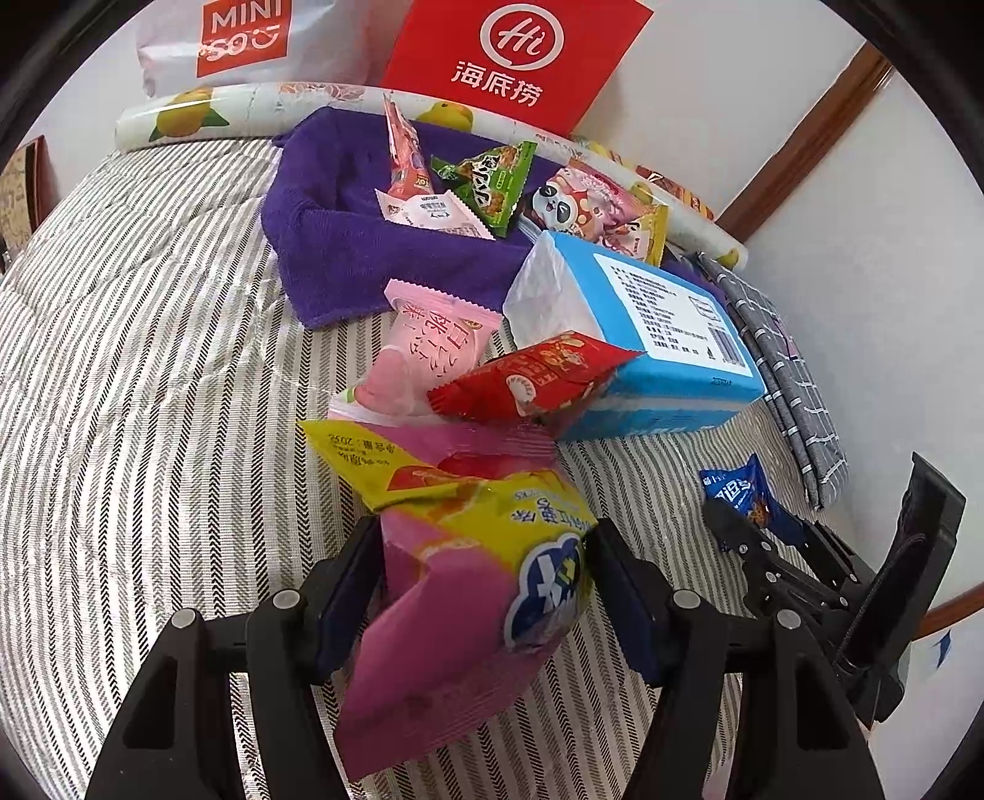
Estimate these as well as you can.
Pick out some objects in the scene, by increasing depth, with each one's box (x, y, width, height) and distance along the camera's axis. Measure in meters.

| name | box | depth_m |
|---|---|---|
| red snack packet | [427, 331, 214, 91] | 0.117 |
| purple towel | [261, 108, 270, 220] | 0.135 |
| pink snack packet | [354, 279, 148, 138] | 0.147 |
| blue tissue pack | [504, 231, 261, 209] | 0.153 |
| pink snack packet | [376, 190, 118, 50] | 0.197 |
| red snack packet | [384, 96, 50, 105] | 0.216 |
| green snack packet | [431, 141, 106, 97] | 0.217 |
| panda snack packet | [521, 159, 131, 84] | 0.228 |

